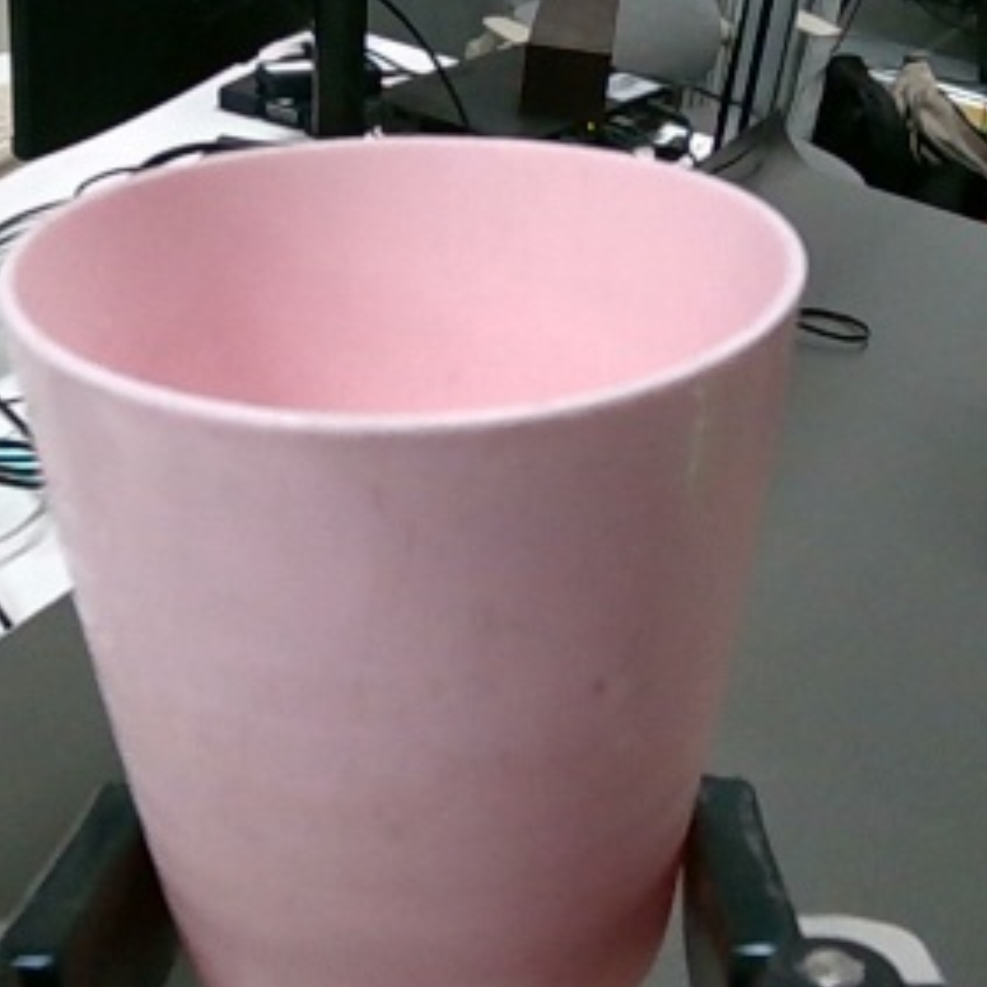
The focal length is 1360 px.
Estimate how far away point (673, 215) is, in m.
0.139
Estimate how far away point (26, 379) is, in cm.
9.9
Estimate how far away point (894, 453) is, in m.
0.931
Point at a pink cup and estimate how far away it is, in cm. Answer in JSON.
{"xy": [369, 491], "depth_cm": 8.7}
